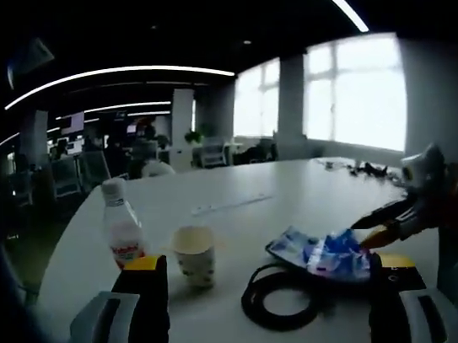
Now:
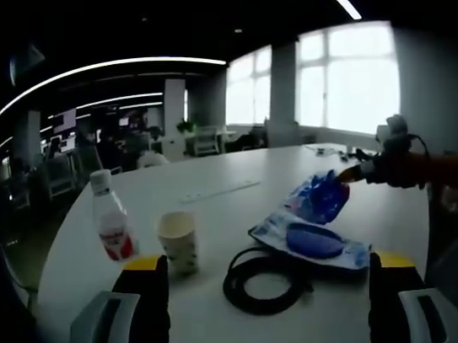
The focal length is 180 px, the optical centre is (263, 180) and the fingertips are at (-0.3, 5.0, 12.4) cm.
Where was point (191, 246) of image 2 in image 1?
[208, 262]
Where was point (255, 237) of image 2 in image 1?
[272, 253]
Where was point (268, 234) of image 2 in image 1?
[286, 250]
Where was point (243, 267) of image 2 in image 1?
[261, 283]
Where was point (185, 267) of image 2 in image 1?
[202, 282]
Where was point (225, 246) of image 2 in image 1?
[243, 262]
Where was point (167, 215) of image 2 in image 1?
[183, 229]
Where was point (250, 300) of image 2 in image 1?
[268, 316]
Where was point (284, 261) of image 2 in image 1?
[303, 278]
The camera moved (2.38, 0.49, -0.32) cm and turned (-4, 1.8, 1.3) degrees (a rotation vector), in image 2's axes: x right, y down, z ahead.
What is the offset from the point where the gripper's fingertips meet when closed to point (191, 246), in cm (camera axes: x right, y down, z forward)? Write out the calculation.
Same point in image 1: (208, 262)
Lens distortion: too large to triangulate
Estimated depth ≈ 22.5 cm
Right of the camera ≈ -10.2 cm
Down from the camera ≈ 9.3 cm
Offset = (right, down, depth) − fingertips = (-10.2, 9.3, 22.5) − (-0.3, 5.0, 12.4) = (-9.9, 4.3, 10.1) cm
If I closed now, would that point be between the fingertips? no
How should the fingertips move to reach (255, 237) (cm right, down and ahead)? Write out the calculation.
Same point in image 1: (272, 253)
Lens distortion: too large to triangulate
Estimated depth ≈ 30.5 cm
Right of the camera ≈ -1.5 cm
Down from the camera ≈ 10.1 cm
Offset = (right, down, depth) − fingertips = (-1.5, 10.1, 30.5) − (-0.3, 5.0, 12.4) = (-1.2, 5.1, 18.1) cm
If I closed now, would that point be between the fingertips? no
